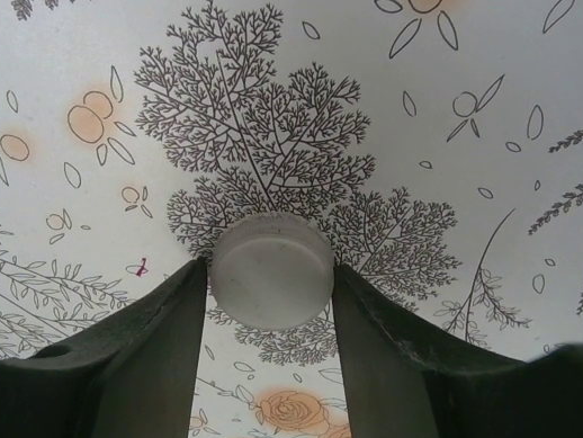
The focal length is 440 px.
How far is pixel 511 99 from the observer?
0.121 metres

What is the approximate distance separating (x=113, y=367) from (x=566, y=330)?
165mm

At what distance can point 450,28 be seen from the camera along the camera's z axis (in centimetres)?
11.1

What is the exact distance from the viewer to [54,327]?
6.50 inches

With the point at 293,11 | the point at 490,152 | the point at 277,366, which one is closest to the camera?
the point at 293,11

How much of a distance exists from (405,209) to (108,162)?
0.300ft

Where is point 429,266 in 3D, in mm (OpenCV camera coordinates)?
(46, 16, 150)

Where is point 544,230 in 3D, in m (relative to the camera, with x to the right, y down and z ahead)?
(0.080, 0.004, 0.143)

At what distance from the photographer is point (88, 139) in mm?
126

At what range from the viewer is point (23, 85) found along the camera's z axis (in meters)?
0.117

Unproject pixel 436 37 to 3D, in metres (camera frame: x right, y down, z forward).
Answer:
(0.036, -0.046, 0.112)

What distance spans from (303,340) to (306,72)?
0.326 feet

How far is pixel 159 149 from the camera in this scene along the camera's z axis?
12.8 cm

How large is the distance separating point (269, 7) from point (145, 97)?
1.62 inches

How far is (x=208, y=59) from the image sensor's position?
0.375 feet

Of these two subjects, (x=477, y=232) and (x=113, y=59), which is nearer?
(x=113, y=59)

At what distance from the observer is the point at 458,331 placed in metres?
0.166

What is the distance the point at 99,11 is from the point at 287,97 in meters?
0.052

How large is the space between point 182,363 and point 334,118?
0.248 ft

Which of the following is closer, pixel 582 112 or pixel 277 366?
pixel 582 112

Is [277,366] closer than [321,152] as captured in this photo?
No

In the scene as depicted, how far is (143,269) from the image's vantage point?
5.94 inches

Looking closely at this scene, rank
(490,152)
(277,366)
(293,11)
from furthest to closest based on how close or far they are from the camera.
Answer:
(277,366) > (490,152) > (293,11)
